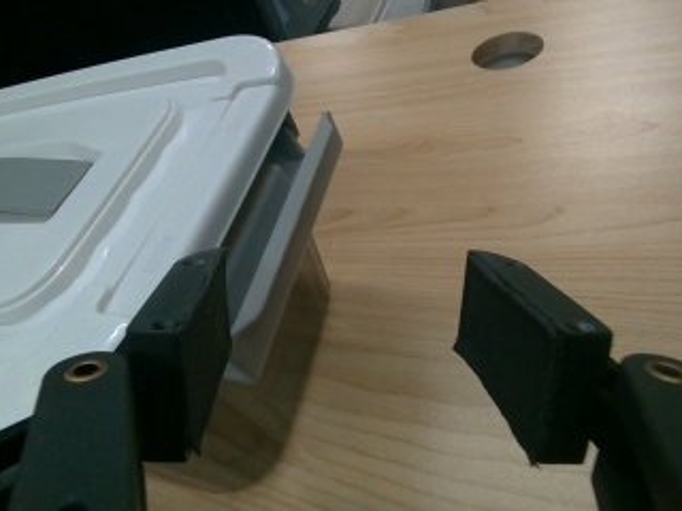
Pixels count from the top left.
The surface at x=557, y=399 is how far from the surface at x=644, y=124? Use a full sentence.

Measured in 3D, the distance from the surface at x=644, y=124 to the surface at x=557, y=399 is 258 millimetres.

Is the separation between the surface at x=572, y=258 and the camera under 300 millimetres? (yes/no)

Yes

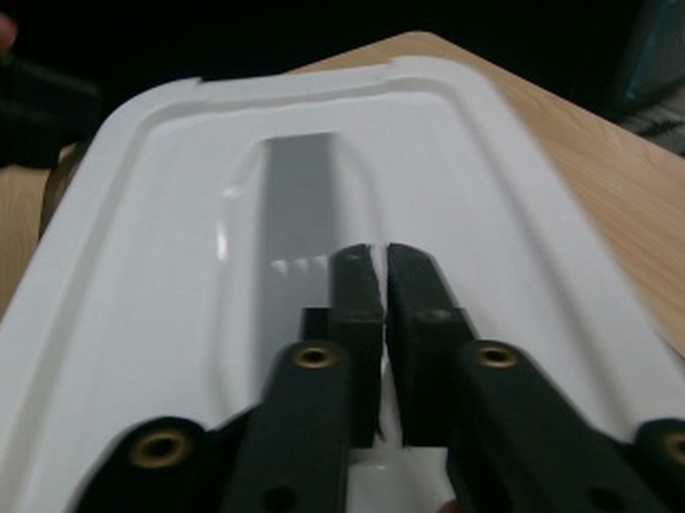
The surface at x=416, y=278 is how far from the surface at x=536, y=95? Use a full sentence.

Measured in 3D, the distance from the surface at x=536, y=95 to the surface at x=416, y=278 is 446 millimetres.

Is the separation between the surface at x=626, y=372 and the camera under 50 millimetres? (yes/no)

No

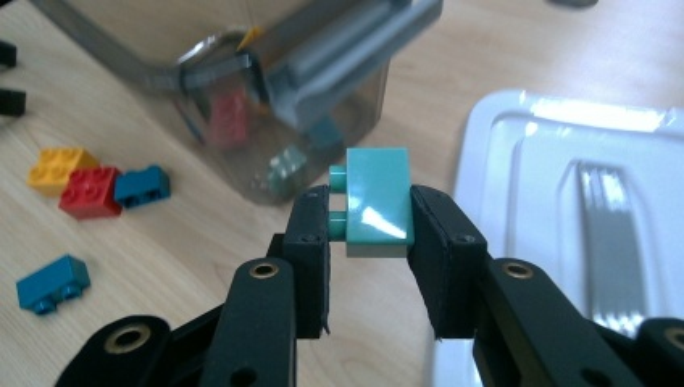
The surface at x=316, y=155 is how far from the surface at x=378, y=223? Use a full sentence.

Measured in 3D, the distance from the surface at x=378, y=223 to the surface at x=316, y=155 is 135 millimetres.

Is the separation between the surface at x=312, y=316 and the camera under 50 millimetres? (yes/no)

No

